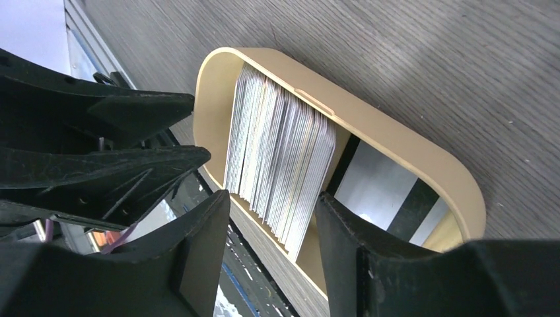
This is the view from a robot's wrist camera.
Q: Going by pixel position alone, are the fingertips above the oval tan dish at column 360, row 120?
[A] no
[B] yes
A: A
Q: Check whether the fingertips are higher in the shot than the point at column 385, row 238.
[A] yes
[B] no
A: A
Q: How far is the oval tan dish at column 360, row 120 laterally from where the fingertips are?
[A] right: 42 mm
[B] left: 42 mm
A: A
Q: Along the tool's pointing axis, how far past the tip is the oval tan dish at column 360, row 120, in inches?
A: 0.7 in
